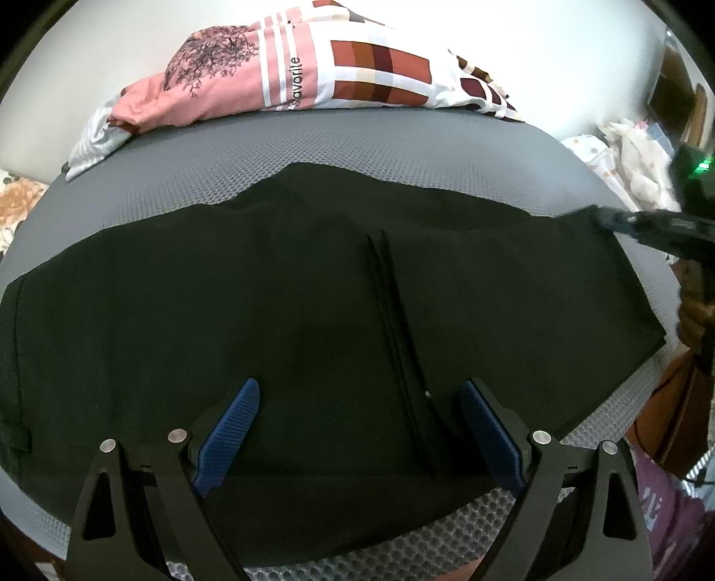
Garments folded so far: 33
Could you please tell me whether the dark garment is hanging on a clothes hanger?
No, it is lying on a grey surface.
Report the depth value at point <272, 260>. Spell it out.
One hundred thirty-three millimetres.
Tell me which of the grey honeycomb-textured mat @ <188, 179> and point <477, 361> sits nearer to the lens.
Point <477, 361>.
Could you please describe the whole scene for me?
A dark garment, which looks like a pair of shorts, is spread out on a grey textured surface. A patterned cloth in pink, white and brown lies at the far end, and another gripper at the right is by the edge of the garment. Two dark gripper fingers with blue pads reach in from the bottom of the view.
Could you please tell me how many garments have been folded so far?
33 garments
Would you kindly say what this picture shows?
It shows a dark piece of clothing laid out on a grey textured surface, with gripper fingers in the foreground and another gripper at the right.
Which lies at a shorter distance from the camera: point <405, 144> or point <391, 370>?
Point <391, 370>.
